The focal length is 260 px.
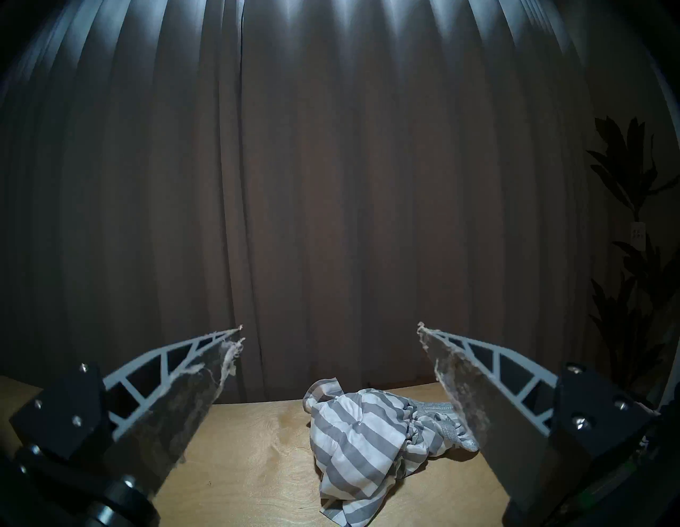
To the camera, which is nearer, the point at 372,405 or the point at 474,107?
the point at 372,405

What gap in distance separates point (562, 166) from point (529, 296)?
25.00 inches

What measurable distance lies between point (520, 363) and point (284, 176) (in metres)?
0.978

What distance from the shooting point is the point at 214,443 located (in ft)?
1.191

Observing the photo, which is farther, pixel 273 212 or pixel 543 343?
pixel 543 343

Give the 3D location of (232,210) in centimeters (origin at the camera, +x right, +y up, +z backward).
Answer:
(-37.2, 18.6, -91.0)

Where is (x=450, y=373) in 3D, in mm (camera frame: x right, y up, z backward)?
(40, -39, -87)

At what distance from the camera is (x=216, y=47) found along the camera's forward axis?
85.1cm

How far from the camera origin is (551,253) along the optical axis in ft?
3.500

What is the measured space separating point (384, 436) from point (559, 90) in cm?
169.3

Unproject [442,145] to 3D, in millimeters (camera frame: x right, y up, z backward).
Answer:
(432, 473, -1006)

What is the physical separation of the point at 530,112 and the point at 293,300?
4.400ft

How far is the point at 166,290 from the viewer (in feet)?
2.947

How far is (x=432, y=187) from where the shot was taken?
1.027 metres

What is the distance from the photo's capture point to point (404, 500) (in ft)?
0.850

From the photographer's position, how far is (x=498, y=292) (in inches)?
41.26

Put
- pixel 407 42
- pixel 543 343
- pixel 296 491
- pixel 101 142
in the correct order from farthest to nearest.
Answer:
pixel 543 343 > pixel 407 42 > pixel 101 142 > pixel 296 491

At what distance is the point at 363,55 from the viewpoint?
0.959 m

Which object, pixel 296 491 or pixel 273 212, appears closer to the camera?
pixel 296 491

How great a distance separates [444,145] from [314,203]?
1.915 feet

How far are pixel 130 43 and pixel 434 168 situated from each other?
140.0cm

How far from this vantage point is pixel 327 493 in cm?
24.3

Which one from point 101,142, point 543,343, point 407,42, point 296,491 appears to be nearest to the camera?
point 296,491
